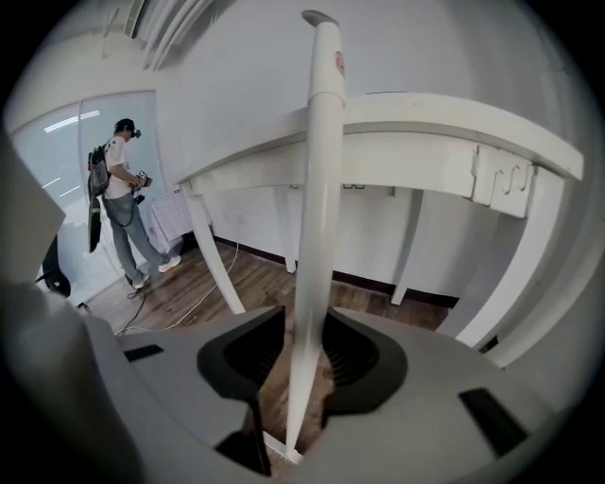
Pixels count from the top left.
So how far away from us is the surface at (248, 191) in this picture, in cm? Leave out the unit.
100.1
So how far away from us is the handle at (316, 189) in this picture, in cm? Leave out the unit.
7.4
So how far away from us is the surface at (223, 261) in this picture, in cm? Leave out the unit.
125.6
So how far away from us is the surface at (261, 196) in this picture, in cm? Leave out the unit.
94.9
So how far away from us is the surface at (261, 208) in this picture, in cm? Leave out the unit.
100.1
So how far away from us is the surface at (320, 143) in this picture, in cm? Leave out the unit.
7.1
